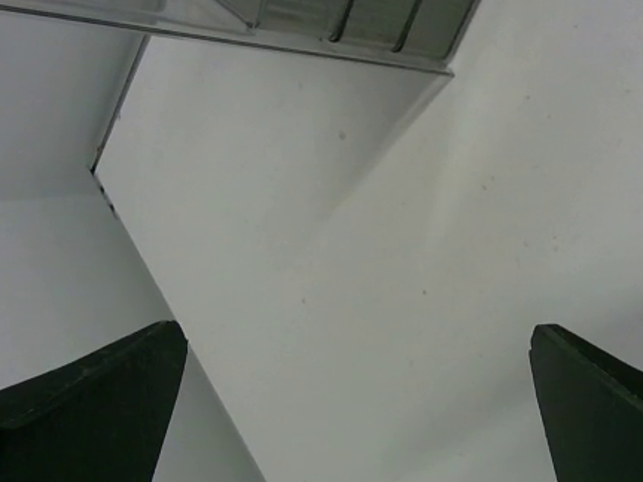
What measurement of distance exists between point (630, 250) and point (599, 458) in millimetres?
235

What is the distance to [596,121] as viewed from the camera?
0.30 m

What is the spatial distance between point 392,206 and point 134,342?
11.83 inches

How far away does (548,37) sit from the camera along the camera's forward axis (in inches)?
12.52

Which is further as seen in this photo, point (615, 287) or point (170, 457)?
point (170, 457)

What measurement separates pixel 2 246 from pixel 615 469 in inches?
29.48

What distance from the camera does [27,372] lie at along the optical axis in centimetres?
63.1

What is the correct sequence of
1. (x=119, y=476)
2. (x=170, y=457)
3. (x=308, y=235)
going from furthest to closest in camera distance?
1. (x=170, y=457)
2. (x=308, y=235)
3. (x=119, y=476)

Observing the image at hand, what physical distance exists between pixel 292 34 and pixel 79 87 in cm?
48.1

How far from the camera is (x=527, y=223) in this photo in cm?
34.0

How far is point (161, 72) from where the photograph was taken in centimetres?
58.4

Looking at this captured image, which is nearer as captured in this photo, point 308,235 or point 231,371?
point 308,235

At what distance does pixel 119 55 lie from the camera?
0.66 m

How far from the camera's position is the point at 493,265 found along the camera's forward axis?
1.182 feet

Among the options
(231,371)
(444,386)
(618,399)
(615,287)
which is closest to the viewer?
(618,399)

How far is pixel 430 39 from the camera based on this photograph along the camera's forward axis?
33.5 centimetres

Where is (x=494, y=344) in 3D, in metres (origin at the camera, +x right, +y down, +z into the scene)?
(0.113, 0.067, 0.366)

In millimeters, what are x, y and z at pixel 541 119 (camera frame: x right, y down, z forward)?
(126, -70, 327)

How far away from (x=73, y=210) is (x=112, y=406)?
2.430 ft

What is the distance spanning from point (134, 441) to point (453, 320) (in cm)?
29.3

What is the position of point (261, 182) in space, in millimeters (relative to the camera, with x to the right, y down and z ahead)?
(-50, -49, 504)

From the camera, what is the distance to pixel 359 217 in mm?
434

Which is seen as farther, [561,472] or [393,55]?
[393,55]
